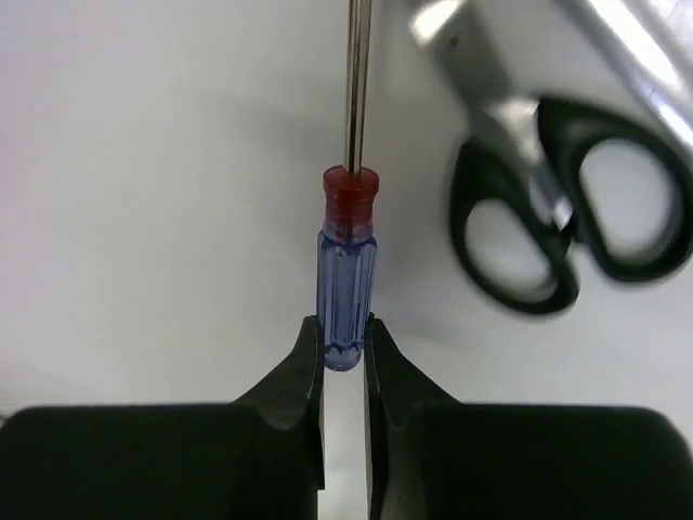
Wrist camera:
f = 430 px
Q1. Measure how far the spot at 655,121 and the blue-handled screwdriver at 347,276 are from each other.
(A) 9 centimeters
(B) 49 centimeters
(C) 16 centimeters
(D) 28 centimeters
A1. (A)

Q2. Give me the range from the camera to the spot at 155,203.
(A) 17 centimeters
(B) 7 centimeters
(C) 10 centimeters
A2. (A)

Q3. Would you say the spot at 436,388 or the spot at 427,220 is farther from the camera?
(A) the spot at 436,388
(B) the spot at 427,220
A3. (B)

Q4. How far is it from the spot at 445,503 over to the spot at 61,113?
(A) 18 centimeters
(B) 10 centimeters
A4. (A)

